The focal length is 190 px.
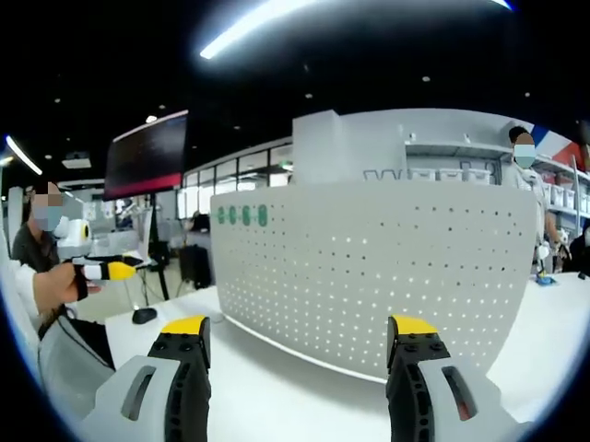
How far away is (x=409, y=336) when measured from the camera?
7.5 centimetres

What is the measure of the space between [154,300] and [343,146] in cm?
343.0

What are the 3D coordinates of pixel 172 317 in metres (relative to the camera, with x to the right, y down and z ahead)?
(-0.399, 0.285, 0.480)

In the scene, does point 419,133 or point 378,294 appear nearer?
point 378,294

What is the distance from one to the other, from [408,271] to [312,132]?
295.3 cm

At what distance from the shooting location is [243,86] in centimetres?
203.1

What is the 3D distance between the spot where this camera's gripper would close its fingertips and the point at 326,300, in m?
0.215

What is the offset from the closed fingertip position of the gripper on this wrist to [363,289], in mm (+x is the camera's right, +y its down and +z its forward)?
(92, 42, 159)

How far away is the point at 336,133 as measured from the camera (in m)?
2.599

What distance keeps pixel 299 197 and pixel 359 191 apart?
0.353 ft

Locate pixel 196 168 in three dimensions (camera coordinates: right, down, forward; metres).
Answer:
(-2.805, -1.633, 4.713)

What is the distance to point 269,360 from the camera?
0.359m

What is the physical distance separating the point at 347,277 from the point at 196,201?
16.865ft

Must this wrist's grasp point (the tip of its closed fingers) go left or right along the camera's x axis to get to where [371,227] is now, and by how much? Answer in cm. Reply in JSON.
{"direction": "right", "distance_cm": 9.5}

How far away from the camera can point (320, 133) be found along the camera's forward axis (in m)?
2.703

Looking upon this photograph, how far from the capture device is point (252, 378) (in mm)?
297

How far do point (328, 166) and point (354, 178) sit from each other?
0.415m

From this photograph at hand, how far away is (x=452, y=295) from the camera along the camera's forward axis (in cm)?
20.5

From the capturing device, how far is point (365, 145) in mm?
2546

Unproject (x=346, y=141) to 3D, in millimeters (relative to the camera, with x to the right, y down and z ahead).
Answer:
(724, -1313, 2695)

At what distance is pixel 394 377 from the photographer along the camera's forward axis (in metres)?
0.060

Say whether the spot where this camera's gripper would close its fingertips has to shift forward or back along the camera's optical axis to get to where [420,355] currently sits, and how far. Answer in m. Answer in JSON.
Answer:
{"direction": "back", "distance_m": 0.070}

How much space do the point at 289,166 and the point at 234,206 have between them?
3652 millimetres

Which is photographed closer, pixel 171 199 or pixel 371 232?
pixel 371 232

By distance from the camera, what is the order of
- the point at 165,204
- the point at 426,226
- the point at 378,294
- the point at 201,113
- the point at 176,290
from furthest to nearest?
the point at 165,204, the point at 201,113, the point at 176,290, the point at 378,294, the point at 426,226

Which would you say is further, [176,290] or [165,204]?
[165,204]

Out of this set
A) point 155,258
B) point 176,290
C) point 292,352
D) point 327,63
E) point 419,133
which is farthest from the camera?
point 176,290
